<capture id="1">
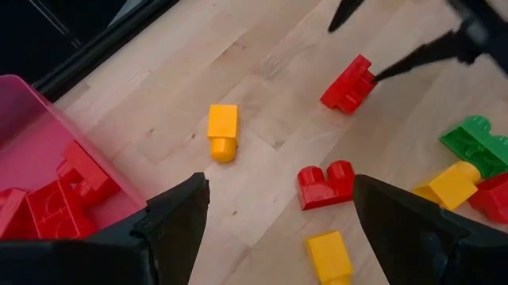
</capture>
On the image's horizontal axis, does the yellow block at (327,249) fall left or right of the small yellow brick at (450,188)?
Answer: left
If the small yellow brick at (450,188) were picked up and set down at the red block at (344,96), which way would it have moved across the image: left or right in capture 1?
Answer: left
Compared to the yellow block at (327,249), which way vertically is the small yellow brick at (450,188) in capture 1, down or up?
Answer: up
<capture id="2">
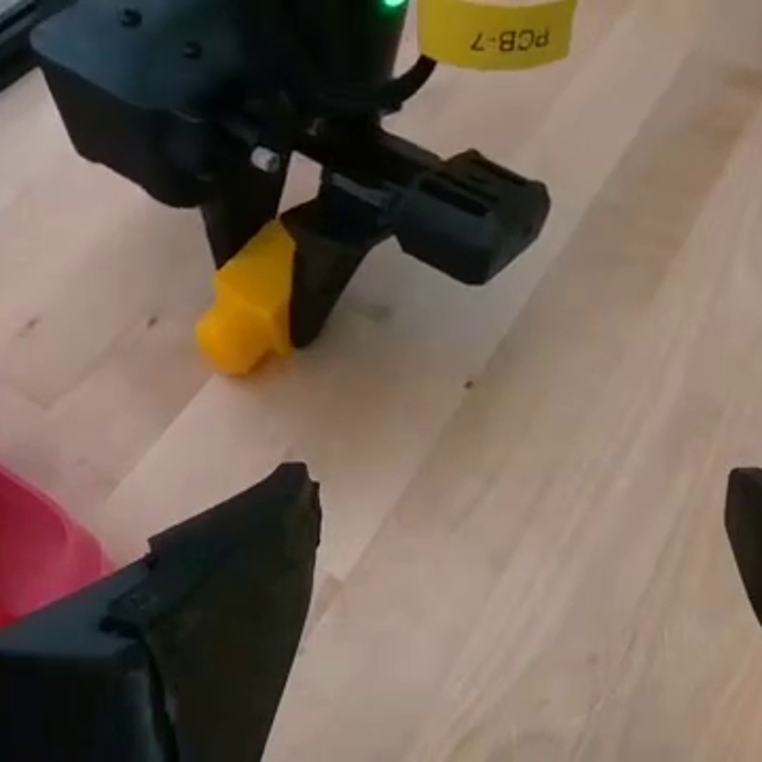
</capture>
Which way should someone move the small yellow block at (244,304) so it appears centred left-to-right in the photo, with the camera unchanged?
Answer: right
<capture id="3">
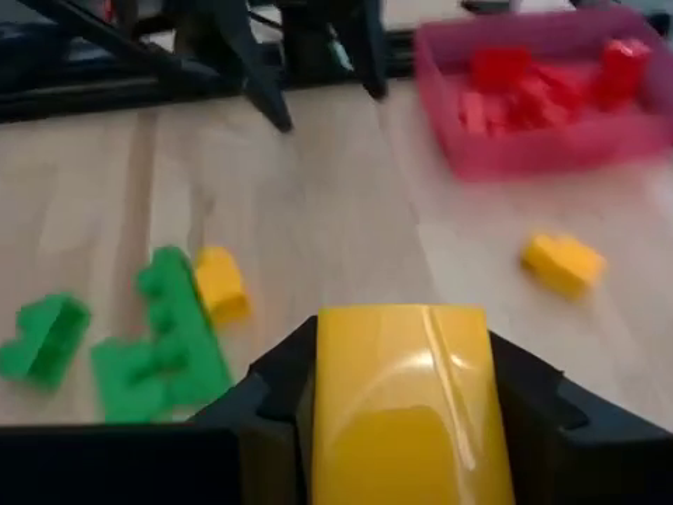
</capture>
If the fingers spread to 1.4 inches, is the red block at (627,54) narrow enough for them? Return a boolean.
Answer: false
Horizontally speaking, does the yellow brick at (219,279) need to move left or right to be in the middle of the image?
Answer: right
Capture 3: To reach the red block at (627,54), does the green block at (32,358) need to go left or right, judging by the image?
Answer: right
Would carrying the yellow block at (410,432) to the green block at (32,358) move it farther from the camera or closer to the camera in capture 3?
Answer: farther
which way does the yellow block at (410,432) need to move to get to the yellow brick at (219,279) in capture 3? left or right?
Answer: left
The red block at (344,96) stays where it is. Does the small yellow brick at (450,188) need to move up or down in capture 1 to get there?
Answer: up
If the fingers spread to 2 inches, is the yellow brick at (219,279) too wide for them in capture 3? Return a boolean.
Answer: false
